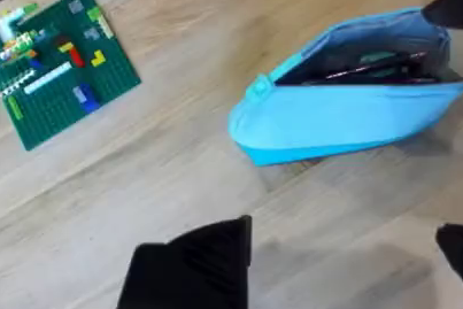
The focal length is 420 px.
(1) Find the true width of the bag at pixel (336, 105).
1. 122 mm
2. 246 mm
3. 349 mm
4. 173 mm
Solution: 1
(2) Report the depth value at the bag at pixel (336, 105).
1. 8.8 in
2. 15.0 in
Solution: 2
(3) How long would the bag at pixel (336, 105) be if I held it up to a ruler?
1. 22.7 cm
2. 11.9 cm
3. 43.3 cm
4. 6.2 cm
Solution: 1
